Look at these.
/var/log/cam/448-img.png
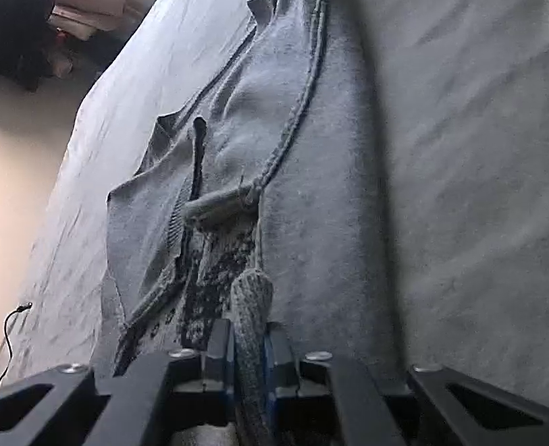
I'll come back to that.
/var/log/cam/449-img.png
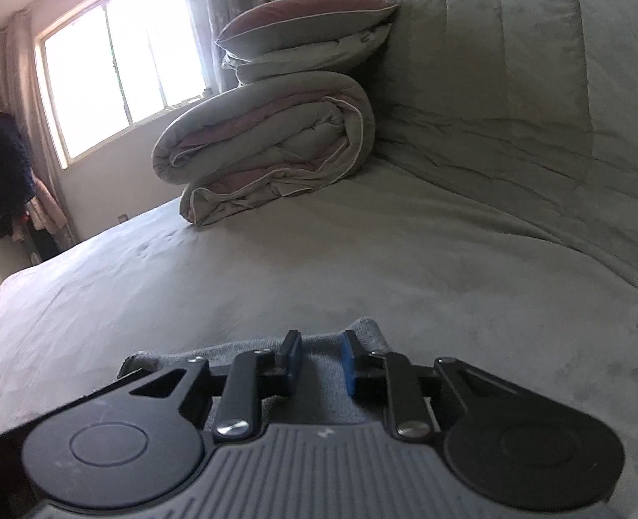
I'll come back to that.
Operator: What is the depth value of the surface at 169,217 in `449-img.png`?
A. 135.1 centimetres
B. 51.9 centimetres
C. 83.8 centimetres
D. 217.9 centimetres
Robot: C.
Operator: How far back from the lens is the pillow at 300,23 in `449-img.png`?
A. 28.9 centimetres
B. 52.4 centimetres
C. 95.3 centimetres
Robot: B.
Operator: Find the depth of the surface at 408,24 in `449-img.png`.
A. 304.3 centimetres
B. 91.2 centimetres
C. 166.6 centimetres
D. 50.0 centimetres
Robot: D.
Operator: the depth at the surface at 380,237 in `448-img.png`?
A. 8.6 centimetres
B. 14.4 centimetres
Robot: B.
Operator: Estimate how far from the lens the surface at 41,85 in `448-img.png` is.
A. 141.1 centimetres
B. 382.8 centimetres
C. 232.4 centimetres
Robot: C.
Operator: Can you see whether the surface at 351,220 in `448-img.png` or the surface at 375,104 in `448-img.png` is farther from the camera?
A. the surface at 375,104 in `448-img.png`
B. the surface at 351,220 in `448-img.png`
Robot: A.
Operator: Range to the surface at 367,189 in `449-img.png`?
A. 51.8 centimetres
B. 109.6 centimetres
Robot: A.
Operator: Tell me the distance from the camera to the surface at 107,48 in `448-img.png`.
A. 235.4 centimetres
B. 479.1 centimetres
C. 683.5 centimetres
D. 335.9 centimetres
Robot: A.
